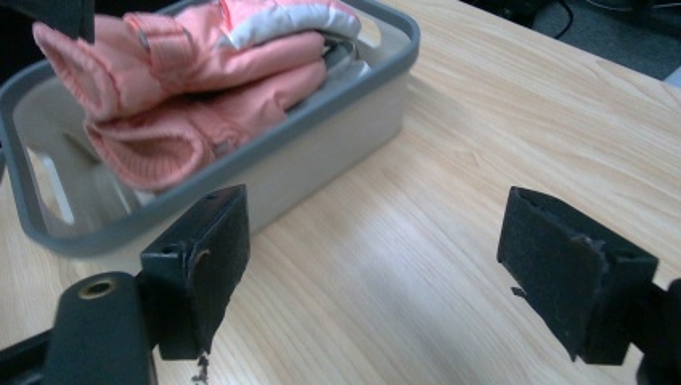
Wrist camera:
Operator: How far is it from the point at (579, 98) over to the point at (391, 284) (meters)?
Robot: Roughly 0.245 meters in a straight line.
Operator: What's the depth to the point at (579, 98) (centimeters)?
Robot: Maybe 31.1 centimeters.
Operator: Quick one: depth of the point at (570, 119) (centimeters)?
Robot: I'd estimate 29.7 centimeters.
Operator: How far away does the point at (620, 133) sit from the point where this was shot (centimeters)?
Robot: The camera is 28.3 centimeters from the point at (620, 133).
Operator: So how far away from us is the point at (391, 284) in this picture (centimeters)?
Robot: I'd say 23.0 centimeters.
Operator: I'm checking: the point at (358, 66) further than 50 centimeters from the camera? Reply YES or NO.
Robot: NO
